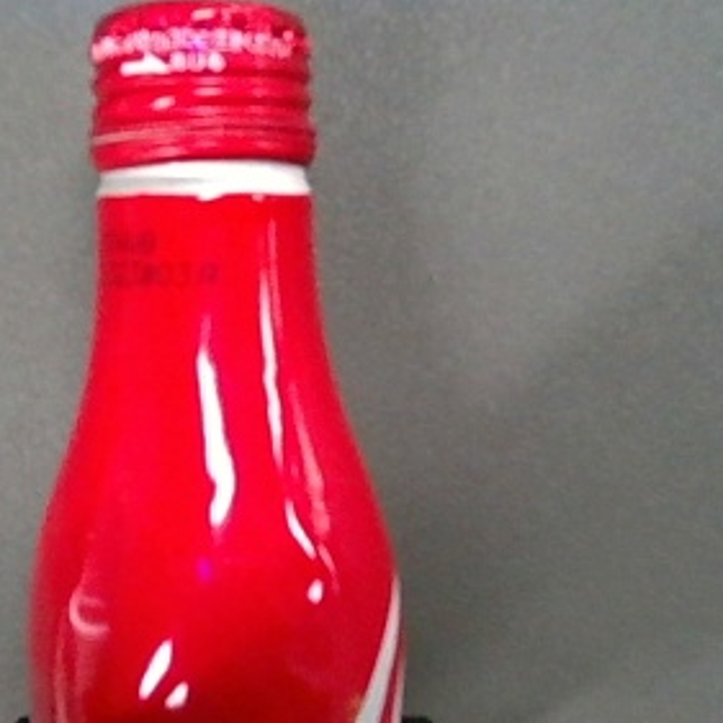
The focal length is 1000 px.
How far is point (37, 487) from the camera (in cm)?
16.0
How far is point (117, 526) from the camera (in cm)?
11.3
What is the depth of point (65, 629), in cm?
11.5
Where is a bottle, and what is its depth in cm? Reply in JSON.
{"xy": [214, 618], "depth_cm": 11.1}
